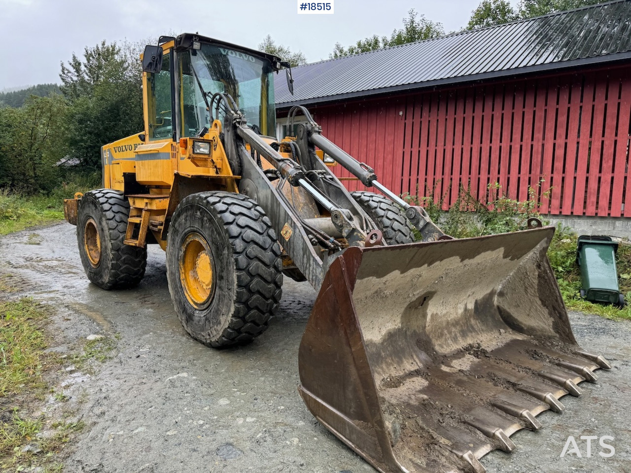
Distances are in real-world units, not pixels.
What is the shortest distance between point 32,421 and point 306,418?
5.27ft

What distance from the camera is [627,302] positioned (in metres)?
5.49

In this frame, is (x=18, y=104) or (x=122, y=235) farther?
(x=18, y=104)

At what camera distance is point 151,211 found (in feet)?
16.7

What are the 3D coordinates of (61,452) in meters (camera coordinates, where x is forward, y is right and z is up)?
(2.34, -1.32, -1.13)

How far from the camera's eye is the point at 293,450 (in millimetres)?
2379

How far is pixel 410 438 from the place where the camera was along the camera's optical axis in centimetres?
230

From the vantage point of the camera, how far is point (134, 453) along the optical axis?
92.1 inches

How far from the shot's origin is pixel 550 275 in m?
3.64

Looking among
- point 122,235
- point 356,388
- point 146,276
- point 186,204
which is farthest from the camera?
point 146,276

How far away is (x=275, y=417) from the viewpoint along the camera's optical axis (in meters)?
2.71

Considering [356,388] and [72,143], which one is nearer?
[356,388]

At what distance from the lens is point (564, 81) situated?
308 inches

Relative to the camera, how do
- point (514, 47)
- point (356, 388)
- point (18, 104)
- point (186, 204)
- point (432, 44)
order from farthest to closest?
point (18, 104)
point (432, 44)
point (514, 47)
point (186, 204)
point (356, 388)

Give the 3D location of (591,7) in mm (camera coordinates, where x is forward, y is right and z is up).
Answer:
(10828, 6673, 5530)

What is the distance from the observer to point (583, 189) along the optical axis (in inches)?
299

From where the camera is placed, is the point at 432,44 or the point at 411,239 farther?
the point at 432,44

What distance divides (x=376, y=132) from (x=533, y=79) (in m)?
3.36

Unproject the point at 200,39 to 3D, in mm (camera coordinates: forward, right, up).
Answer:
(4512, -1158, 1982)

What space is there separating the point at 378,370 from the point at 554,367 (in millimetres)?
1375

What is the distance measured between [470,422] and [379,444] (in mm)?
627

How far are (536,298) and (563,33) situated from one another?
787cm

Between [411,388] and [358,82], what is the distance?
9.41 m
